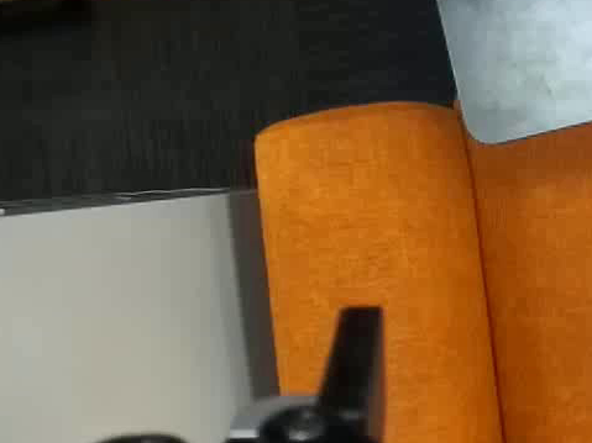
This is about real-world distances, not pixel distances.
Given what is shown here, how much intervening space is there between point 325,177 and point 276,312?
14.4 centimetres

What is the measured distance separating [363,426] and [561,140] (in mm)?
836

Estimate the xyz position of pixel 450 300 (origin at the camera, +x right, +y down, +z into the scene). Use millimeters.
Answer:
(153, 79, 891)

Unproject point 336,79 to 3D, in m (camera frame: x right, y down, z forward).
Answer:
(0.065, -0.219, 1.411)

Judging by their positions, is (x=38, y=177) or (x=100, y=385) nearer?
(x=100, y=385)

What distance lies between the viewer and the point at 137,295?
0.833 metres

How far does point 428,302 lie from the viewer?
0.874 meters

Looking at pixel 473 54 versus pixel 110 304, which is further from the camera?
pixel 110 304

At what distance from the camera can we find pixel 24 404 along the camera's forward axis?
70.1 centimetres

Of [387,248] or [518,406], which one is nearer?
[387,248]

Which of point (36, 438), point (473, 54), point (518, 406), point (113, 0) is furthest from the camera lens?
point (113, 0)

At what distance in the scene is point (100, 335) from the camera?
2.572 feet

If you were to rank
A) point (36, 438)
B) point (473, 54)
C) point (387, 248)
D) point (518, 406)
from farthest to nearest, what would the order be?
point (518, 406), point (387, 248), point (36, 438), point (473, 54)

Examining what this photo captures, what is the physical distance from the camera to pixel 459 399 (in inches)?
35.25

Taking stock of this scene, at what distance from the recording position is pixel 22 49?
159.6 cm

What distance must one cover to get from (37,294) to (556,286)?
503 millimetres

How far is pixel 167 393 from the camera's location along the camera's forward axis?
0.860 metres

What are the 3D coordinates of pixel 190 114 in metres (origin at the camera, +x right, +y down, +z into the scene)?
(-0.160, -0.171, 1.501)

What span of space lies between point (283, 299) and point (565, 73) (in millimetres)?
400

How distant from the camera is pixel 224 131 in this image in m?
1.483

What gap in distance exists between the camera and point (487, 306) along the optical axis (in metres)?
0.961

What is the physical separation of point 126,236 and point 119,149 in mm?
748

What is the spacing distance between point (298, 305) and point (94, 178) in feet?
2.521
